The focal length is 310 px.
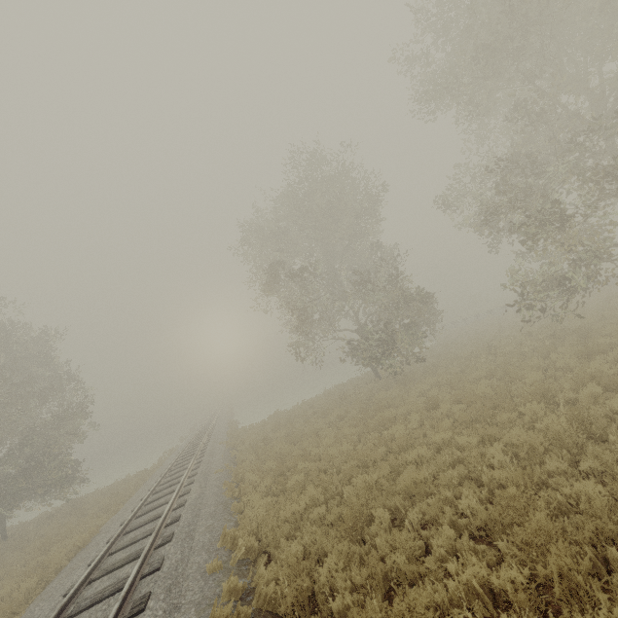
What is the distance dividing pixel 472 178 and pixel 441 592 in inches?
826

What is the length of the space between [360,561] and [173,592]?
370 centimetres

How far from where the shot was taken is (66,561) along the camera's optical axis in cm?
1055

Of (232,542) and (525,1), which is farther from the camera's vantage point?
(525,1)

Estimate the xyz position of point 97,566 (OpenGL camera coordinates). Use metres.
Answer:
(-5.63, -6.88, -8.29)

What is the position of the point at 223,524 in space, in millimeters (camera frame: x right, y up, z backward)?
(-2328, -5855, -8464)

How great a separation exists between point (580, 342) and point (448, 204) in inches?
424

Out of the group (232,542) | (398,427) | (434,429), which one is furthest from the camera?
(398,427)

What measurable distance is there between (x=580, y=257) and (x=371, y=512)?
13065mm

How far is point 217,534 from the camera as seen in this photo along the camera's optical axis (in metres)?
7.94

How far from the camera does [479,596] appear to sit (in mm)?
4087

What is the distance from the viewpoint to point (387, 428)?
39.5 ft

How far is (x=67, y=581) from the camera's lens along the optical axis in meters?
8.75

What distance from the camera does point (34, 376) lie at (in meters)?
20.0

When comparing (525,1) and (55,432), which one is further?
(55,432)

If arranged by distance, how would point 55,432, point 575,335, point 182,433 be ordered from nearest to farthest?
point 575,335 → point 55,432 → point 182,433

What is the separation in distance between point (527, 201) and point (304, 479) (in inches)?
558

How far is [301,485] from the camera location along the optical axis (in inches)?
360

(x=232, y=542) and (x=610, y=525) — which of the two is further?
(x=232, y=542)

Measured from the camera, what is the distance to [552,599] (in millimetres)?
3486

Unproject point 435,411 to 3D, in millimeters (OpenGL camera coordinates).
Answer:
(4723, -3813, -11617)

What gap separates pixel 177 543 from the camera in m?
8.00
